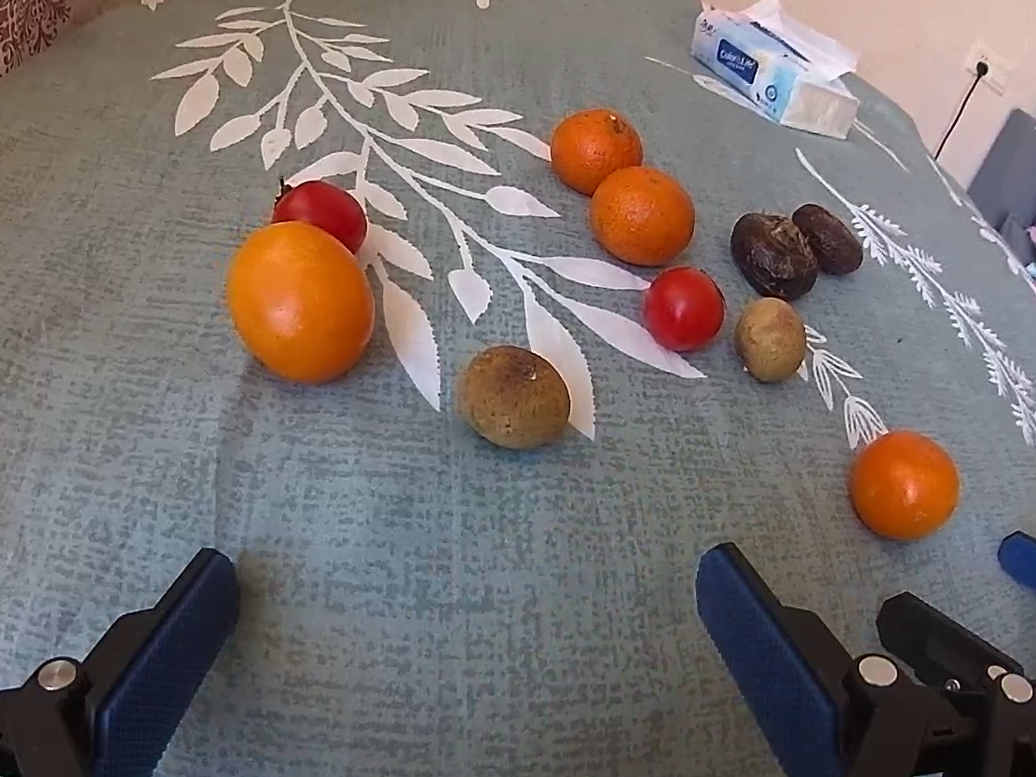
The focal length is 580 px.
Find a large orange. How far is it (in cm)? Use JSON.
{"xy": [298, 301], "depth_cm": 12.8}
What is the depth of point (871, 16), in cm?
84.8
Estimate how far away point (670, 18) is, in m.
0.430
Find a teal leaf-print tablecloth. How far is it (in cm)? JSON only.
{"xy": [7, 427], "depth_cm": 11.6}
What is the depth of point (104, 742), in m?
0.054
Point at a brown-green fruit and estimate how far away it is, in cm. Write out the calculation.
Position in the image: (512, 396)
Endpoints: (456, 398), (570, 398)
Span in pixels = 570 - 456 = 114 px
Actual span ≈ 2.8 cm
Distance = focal length × actual span / span in pixels = 580 × 2.8 / 114 = 14.2 cm
